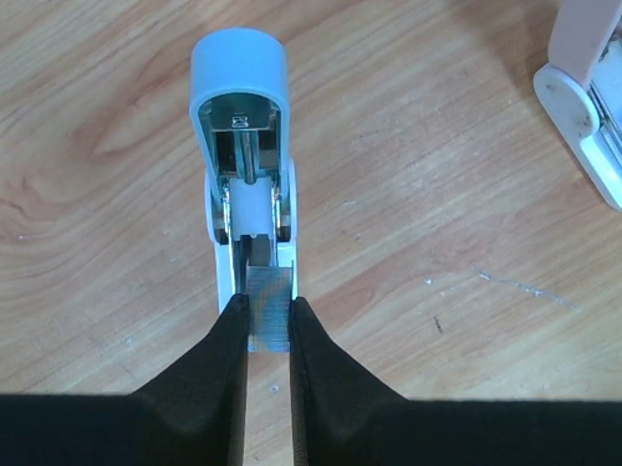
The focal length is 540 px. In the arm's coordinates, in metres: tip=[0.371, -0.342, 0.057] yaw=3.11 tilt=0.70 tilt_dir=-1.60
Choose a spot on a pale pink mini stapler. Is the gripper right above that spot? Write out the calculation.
Pale pink mini stapler: at (601, 76)
Going straight down, the gripper lands at: (271, 270)
Gap right in the picture ~ 0.096 m
Gap up in the picture ~ 0.066 m
Picture right, in the arm's axes = (cos(yaw), sin(yaw)) = (cos(3.11), sin(3.11)) = (-1.000, 0.032)
Picture up, in the arm's axes = (-sin(yaw), cos(yaw)) = (-0.032, -1.000)
Move = gap right * picture right + gap up * picture up = 0.096 * (-1.000, 0.032) + 0.066 * (-0.032, -1.000) = (-0.098, -0.063) m
New position = tip + move = (0.371, -0.342) + (-0.098, -0.063) = (0.273, -0.405) m
Distance to move = sqrt((-0.098)**2 + (-0.063)**2) = 0.117 m
Lined up (within 0.02 m)? 0.117 >= 0.02, so no
